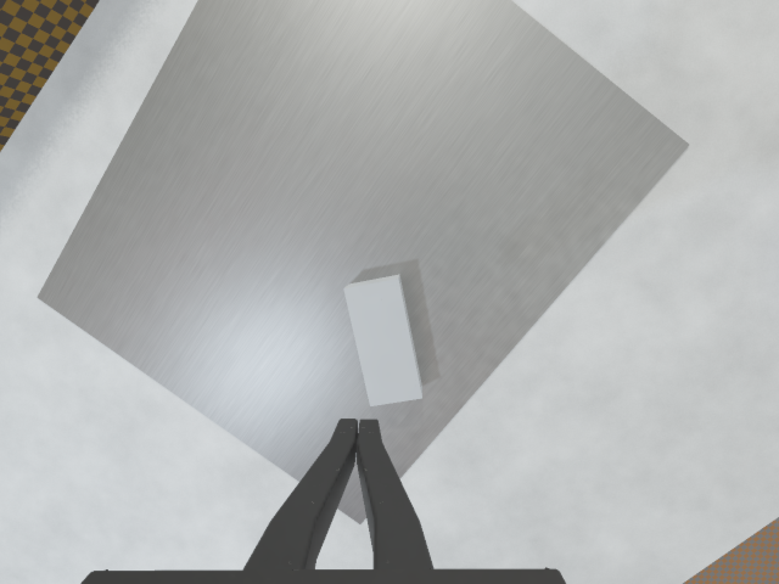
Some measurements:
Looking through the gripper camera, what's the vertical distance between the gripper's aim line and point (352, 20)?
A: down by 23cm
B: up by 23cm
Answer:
B: up by 23cm
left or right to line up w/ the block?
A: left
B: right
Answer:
B: right
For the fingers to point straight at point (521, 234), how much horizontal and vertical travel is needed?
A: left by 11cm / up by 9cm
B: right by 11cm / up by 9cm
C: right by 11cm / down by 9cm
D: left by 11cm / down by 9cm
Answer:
B: right by 11cm / up by 9cm
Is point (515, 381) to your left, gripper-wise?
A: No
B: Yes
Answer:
A: No
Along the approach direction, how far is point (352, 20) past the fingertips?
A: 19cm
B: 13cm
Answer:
B: 13cm
